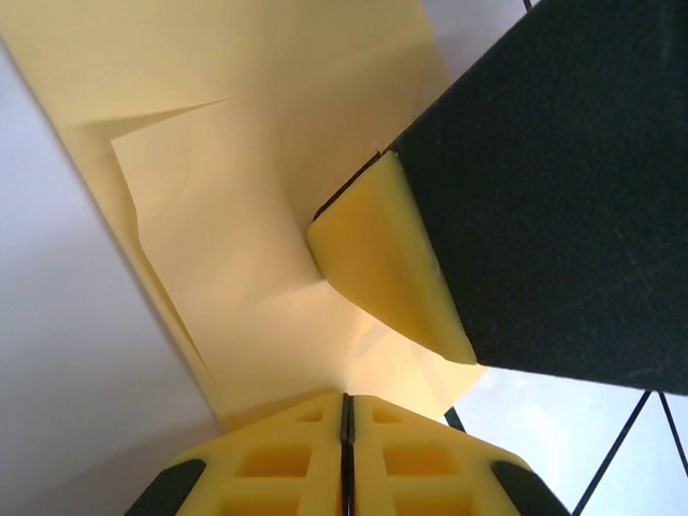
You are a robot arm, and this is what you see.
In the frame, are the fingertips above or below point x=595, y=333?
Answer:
Below
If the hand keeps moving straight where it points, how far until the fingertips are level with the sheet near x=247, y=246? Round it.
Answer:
Approx. 1 cm
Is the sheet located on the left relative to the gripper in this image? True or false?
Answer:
True
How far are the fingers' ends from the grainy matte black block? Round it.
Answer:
Approx. 7 cm
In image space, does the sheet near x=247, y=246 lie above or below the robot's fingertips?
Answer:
Above
